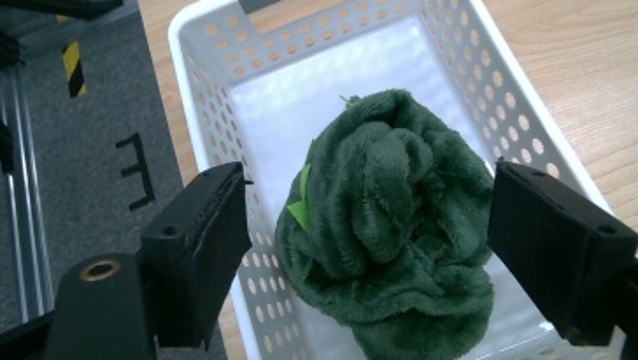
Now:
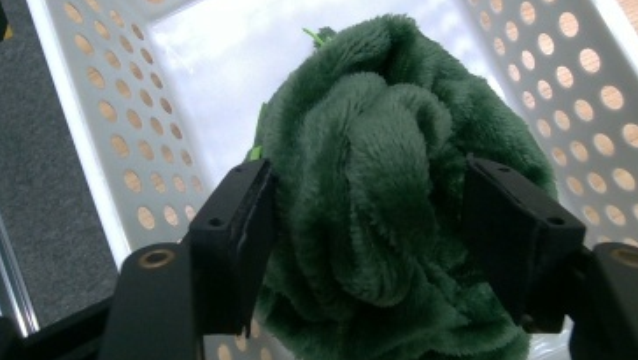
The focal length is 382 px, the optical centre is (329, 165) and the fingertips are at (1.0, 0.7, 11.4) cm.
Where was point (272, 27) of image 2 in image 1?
[316, 93]
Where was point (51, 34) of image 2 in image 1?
[188, 91]
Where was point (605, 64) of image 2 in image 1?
[531, 124]
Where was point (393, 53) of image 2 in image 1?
[396, 112]
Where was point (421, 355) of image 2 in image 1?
[407, 310]
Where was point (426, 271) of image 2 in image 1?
[413, 250]
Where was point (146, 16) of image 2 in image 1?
[230, 82]
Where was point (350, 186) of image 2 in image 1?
[364, 178]
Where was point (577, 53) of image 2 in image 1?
[517, 118]
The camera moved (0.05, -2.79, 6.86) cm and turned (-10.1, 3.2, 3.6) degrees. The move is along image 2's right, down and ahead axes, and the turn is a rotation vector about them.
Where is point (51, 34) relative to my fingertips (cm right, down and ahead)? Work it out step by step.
Same point in image 1: (188, 91)
Lens distortion: small
With the camera's turn undone = (188, 91) rotated by (10.1, -3.2, -3.6) degrees = (148, 26)
Parallax in x = 148 - 51 = 97 px
Pixels from centre = 148 - 329 = -181 px
Depth = (focal length * move right - pixels from centre * move ahead) / parallax = (382 * 0.05 - (-181) * 6.86) / 97 = (19.1 - (-1241.66)) / 97 = 1260.76 / 97 = 13.0 cm
Right of the camera = (x - centre x) * depth / focal length = (51 - 329) * 13.0 / 382 = -9.5 cm
Down from the camera = (y - centre y) * depth / focal length = (34 - 165) * 13.0 / 382 = -4.5 cm
Offset = (right, down, depth) - fingertips = (-9.5, -4.5, 13.0) - (1.0, 0.7, 11.4) = (-10.5, -5.2, 1.6) cm
Would closing now pinch that exact spot? no
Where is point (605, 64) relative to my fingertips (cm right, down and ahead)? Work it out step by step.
Same point in image 1: (531, 124)
Lens distortion: small
With the camera's turn undone = (531, 124) rotated by (10.1, -3.2, -3.6) degrees = (506, 44)
Parallax in x = 506 - 605 = -99 px
Pixels from centre = 506 - 329 = 177 px
Depth = (focal length * move right - pixels from centre * move ahead) / parallax = (382 * 0.05 - 177 * 6.86) / (-99) = (19.1 - 1214.22) / (-99) = -1195.12 / (-99) = 12.1 cm
Right of the camera = (x - centre x) * depth / focal length = (605 - 329) * 12.1 / 382 = 8.7 cm
Down from the camera = (y - centre y) * depth / focal length = (64 - 165) * 12.1 / 382 = -3.2 cm
Offset = (right, down, depth) - fingertips = (8.7, -3.2, 12.1) - (1.0, 0.7, 11.4) = (7.7, -3.9, 0.7) cm
Would closing now pinch that exact spot? no
